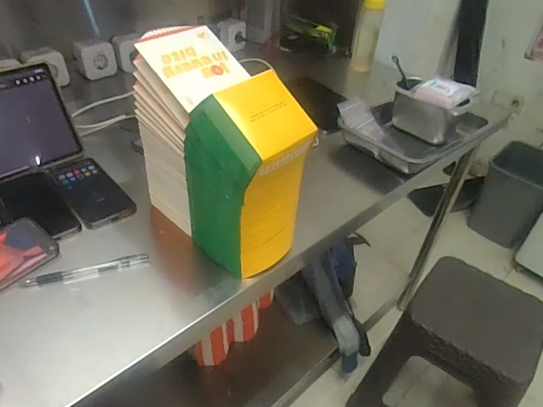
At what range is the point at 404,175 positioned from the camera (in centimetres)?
75.3

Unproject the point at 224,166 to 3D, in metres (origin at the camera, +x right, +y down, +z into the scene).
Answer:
(-0.052, -0.041, 0.450)

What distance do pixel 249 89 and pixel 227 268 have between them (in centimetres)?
24.2

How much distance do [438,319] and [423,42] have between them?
1305 mm

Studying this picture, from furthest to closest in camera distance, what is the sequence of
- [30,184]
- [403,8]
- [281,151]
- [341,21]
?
[403,8] > [341,21] > [30,184] > [281,151]

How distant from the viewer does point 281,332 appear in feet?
4.032

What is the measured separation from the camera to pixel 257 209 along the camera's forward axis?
0.491 meters

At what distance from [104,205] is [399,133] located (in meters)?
0.632

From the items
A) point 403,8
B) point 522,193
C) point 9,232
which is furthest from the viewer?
point 403,8

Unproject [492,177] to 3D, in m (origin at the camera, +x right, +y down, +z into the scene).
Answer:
(0.881, -0.102, 1.632)

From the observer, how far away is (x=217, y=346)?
111.6cm

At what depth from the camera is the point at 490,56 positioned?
70.76 inches

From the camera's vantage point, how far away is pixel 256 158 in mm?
415

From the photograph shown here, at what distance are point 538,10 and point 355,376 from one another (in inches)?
60.16

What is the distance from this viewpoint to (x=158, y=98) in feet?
1.593

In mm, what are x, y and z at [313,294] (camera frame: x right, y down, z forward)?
(125, 275, 1244)

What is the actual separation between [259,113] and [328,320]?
3.000 ft

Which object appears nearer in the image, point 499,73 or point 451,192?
point 451,192

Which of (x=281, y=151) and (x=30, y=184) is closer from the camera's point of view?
(x=281, y=151)

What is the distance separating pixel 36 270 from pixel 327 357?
0.888 metres

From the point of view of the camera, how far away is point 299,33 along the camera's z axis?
1228 mm

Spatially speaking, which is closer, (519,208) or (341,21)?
(341,21)

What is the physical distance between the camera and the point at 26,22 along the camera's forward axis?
0.960m
